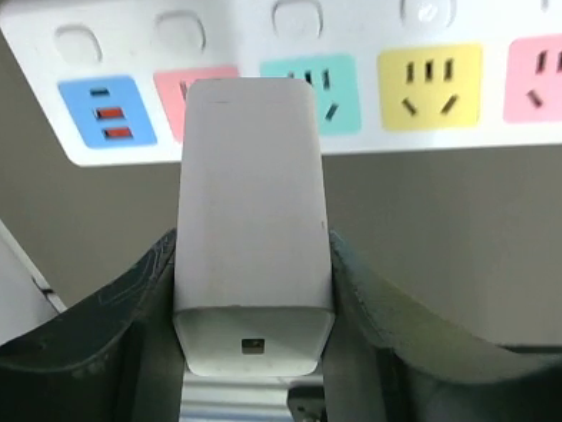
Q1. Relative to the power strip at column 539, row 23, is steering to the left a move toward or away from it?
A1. Away from.

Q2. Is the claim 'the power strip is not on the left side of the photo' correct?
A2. Yes.

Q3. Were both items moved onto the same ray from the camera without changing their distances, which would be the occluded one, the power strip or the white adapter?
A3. The power strip.

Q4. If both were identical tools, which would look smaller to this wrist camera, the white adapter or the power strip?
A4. The power strip.

